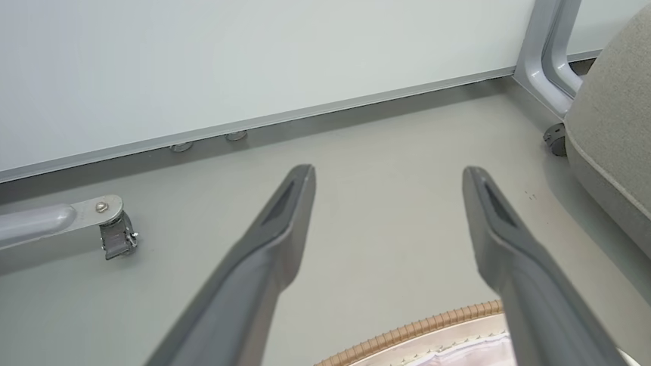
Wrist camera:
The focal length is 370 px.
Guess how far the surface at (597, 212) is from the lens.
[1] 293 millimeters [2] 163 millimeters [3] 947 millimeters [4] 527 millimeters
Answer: 4
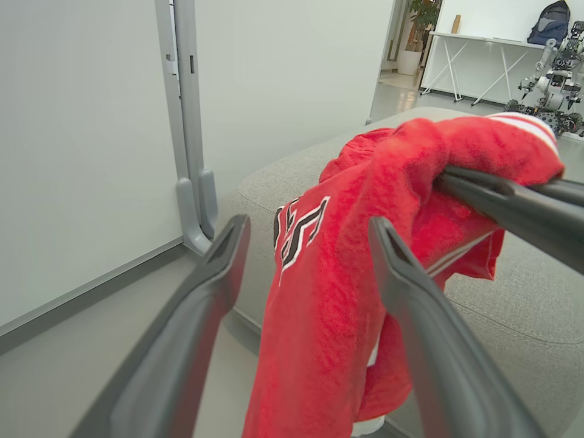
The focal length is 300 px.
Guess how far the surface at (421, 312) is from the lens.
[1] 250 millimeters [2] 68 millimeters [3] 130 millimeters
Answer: 2
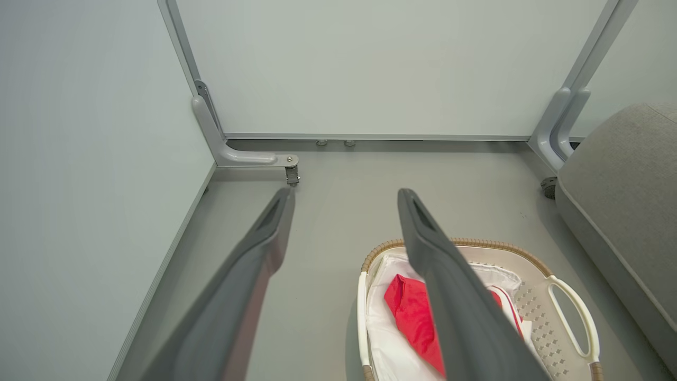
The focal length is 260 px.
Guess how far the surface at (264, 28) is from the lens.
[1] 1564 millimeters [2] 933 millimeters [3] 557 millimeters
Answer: 3
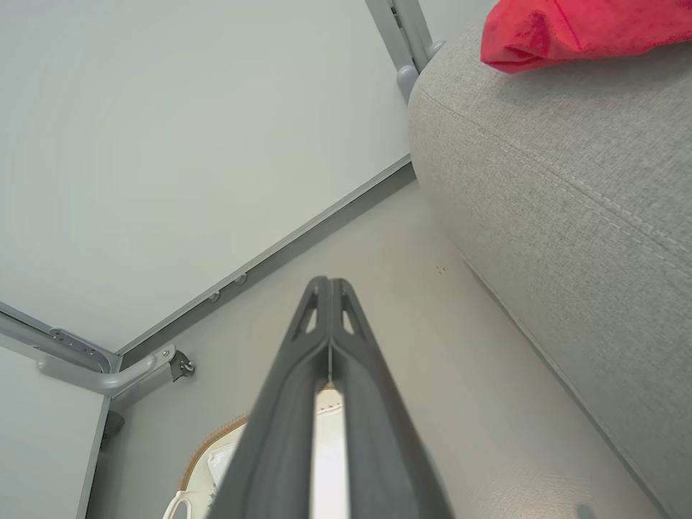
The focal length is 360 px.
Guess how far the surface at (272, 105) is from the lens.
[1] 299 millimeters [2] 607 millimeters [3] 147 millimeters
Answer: 2
